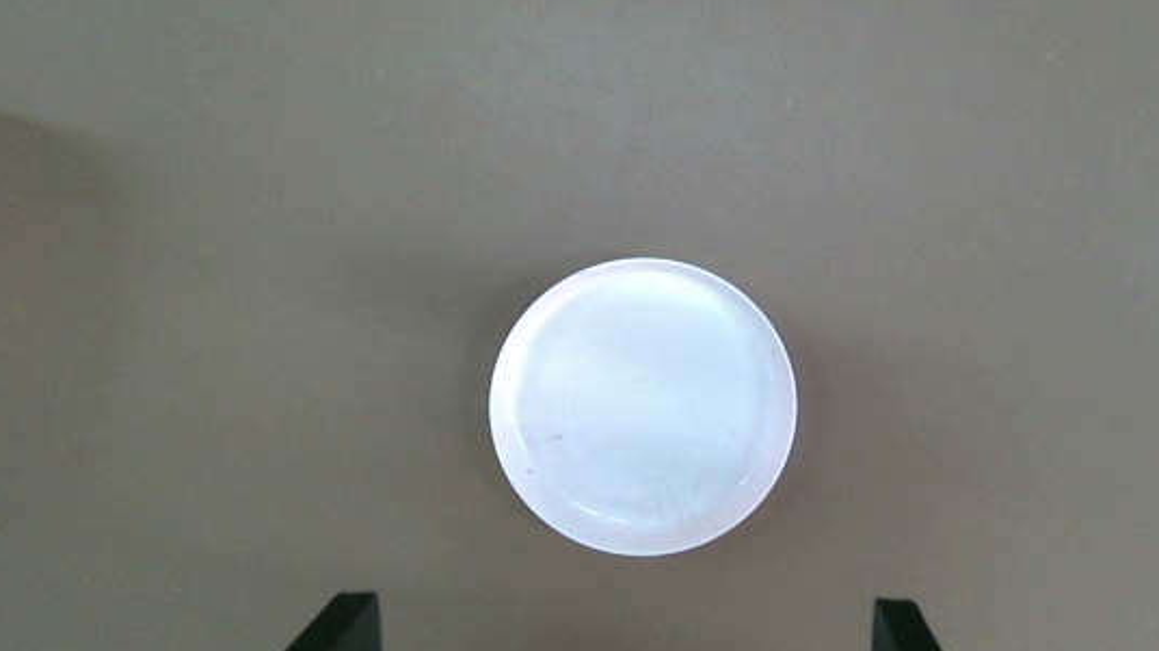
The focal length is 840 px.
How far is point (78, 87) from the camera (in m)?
0.482
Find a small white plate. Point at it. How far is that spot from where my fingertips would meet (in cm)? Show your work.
Where the fingertips would meet: at (633, 619), depth ≈ 16.4 cm
Small white plate: at (643, 381), depth ≈ 51.7 cm
Ahead = object depth − fingertip depth = 51.7 − 16.4 = 35.3 cm
Right of the fingertips ≈ -1.7 cm
Down from the fingertips ≈ -1.9 cm
Total distance = √(ahead² + right² + down²) = √(35.3² + (-1.7)² + (-1.9)²) = 35.4 cm
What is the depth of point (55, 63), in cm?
48.0
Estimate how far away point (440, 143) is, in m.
0.495
